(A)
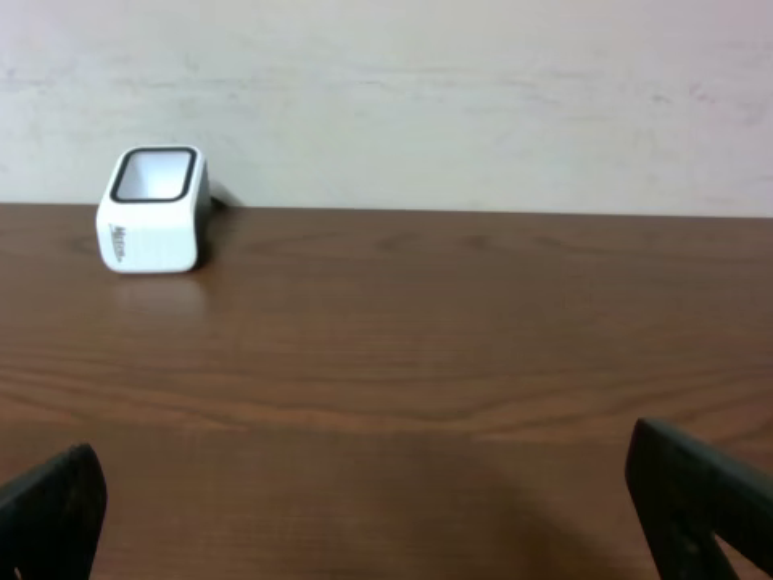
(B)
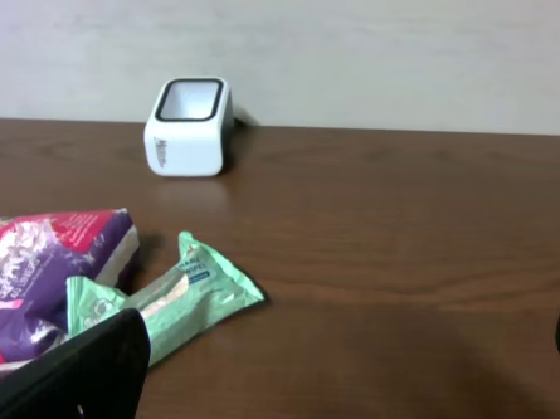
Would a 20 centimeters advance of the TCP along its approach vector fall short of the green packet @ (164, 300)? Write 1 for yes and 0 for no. 0
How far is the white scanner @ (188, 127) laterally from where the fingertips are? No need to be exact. 17 centimeters to the left
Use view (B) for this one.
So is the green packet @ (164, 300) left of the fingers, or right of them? Left
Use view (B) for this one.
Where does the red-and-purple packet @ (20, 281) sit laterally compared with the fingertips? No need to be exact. 21 centimeters to the left
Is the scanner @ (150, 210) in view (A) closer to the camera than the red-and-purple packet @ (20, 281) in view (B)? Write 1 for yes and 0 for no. 0
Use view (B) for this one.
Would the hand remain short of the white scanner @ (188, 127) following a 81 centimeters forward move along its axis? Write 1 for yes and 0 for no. 0
